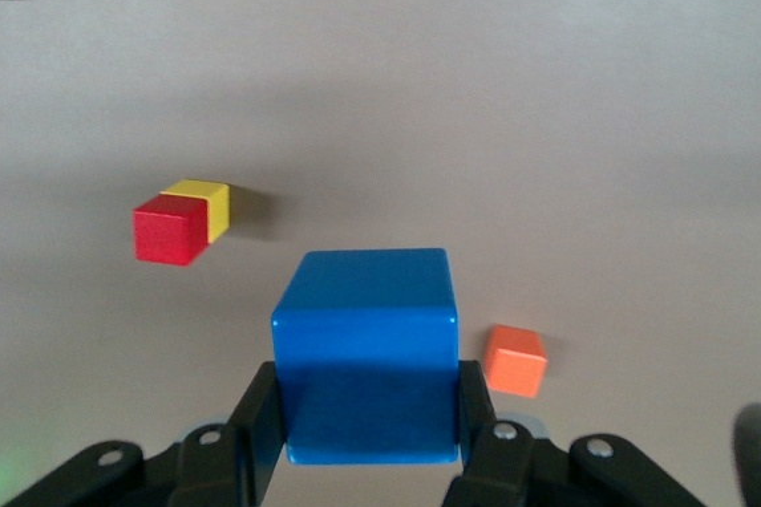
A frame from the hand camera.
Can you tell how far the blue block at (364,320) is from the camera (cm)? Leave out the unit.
13.4

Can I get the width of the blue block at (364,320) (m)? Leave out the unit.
0.048

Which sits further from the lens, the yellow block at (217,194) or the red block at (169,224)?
yellow block

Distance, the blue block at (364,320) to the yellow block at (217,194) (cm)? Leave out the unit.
41.5

